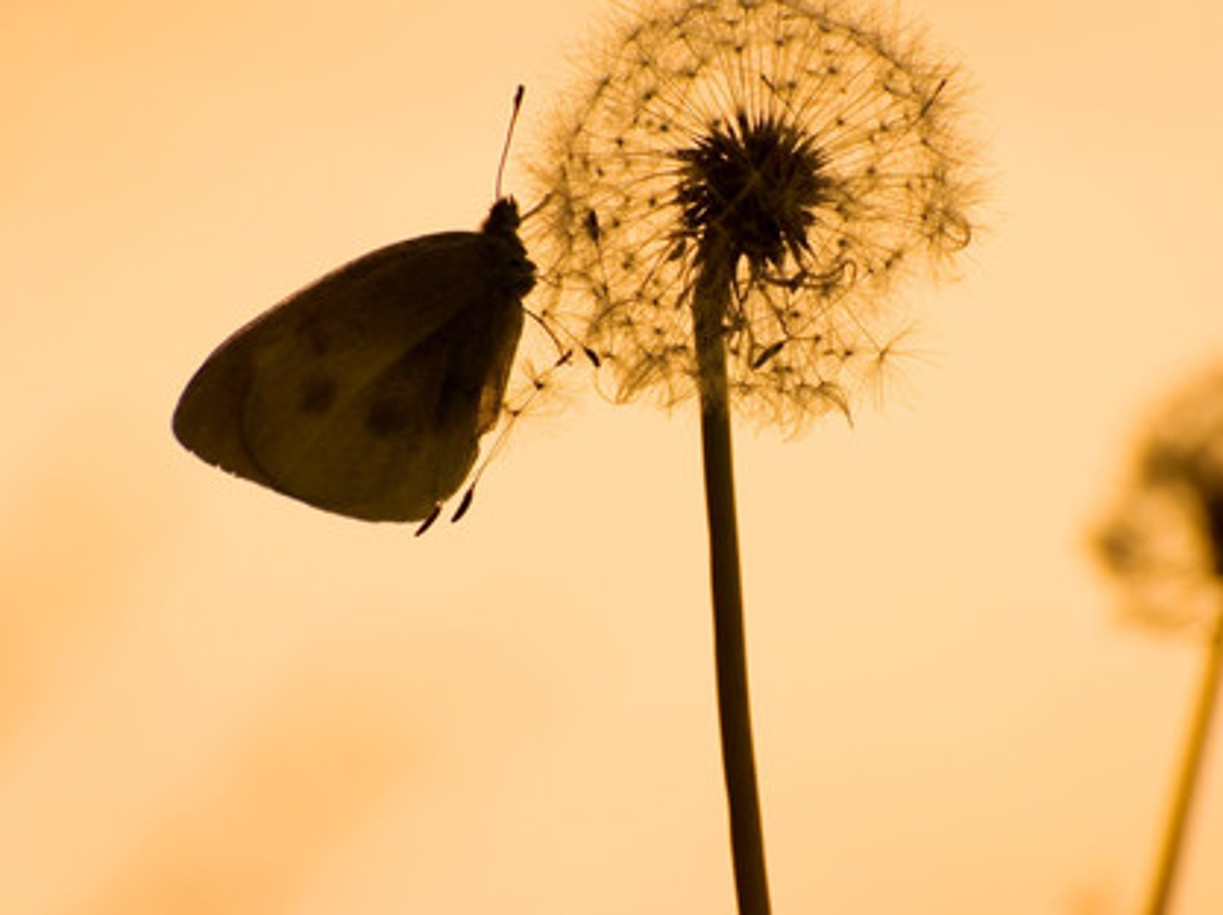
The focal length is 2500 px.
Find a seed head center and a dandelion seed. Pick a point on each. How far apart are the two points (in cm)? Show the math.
Seed head center: at (752, 192), depth ≈ 21.3 cm
Dandelion seed: at (752, 189), depth ≈ 21.3 cm
Gap across the image ≈ 0.0 cm
Depth gap = 21.3 - 21.3 = 0.0 cm
Straight-line distance = sqrt(gap across the image^2 + depth gap^2) = sqrt(0.0^2 + 0.0^2) = 0.0 cm
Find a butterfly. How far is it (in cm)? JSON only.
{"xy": [373, 373], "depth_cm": 24.6}
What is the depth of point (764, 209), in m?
0.212
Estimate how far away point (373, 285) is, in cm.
24.4
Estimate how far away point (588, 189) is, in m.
0.220
